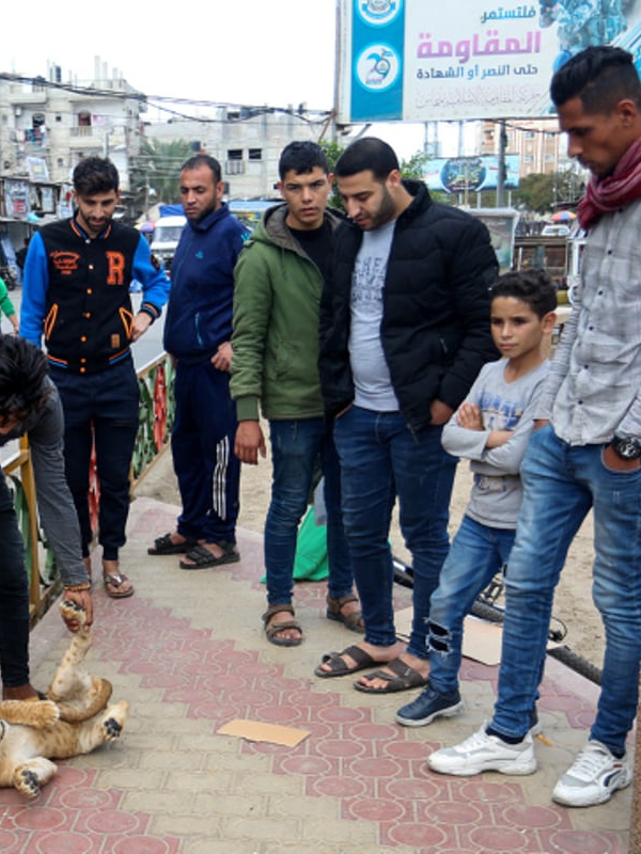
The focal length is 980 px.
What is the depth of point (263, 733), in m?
3.23
